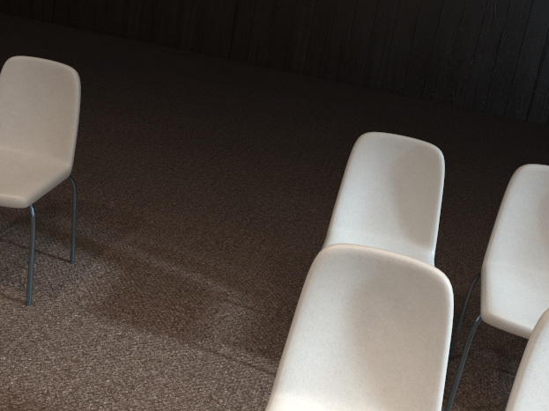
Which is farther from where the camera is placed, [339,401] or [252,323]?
[252,323]

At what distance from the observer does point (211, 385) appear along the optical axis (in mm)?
2914

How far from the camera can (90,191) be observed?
4.37 meters

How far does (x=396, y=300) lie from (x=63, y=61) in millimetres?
5750

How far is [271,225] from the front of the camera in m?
4.35

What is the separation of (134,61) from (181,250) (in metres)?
4.15

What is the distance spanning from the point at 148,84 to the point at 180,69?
82 centimetres

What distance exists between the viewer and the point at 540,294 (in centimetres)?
303

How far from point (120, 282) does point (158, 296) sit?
0.19m

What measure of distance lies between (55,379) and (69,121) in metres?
1.13

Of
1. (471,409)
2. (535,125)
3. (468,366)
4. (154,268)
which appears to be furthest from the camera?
(535,125)

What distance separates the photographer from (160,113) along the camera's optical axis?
6.01 metres

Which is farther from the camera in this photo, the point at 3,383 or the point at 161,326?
the point at 161,326

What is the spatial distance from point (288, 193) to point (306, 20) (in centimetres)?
372

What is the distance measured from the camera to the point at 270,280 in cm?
375

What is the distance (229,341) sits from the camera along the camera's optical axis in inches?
126

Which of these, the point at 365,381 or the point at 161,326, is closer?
the point at 365,381

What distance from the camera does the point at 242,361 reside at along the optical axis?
309 centimetres

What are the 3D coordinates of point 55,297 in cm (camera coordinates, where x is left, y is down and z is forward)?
(91, 38, 328)

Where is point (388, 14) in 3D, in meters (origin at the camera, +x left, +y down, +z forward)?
(-1.18, -1.98, 7.86)

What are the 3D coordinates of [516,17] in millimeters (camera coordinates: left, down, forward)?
(-2435, -1888, 7620)

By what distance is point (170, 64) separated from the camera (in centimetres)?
768

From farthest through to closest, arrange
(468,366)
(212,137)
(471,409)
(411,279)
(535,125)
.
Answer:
1. (535,125)
2. (212,137)
3. (468,366)
4. (471,409)
5. (411,279)
